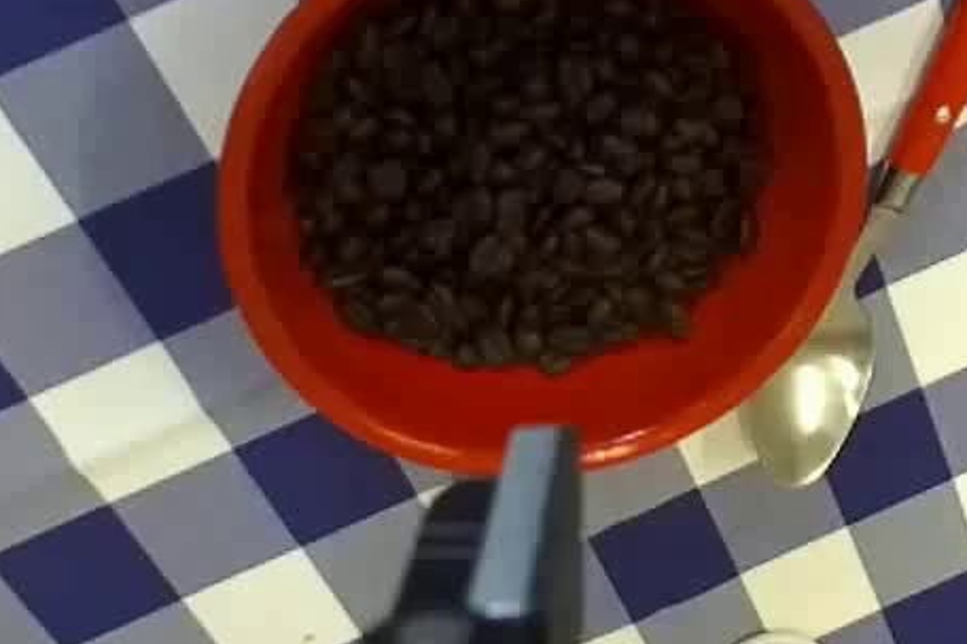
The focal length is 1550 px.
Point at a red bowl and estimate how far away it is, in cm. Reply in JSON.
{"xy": [427, 407], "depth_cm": 41.7}
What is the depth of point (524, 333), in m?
0.435
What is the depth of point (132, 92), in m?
0.411
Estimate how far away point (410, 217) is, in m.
0.418
